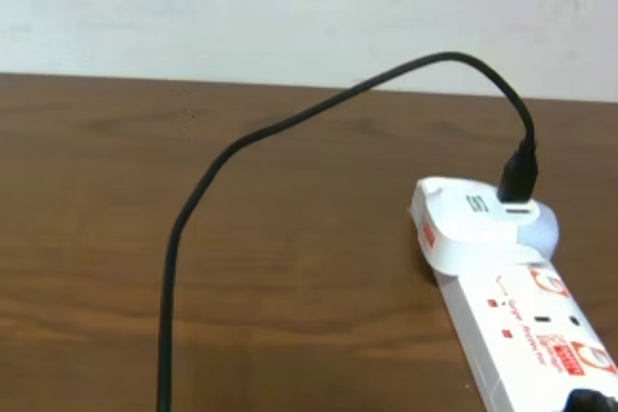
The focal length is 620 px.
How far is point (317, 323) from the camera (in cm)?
33.6
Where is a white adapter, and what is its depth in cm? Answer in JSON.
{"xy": [531, 344], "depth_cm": 28.4}
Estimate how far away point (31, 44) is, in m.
0.586
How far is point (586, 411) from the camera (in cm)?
8.8
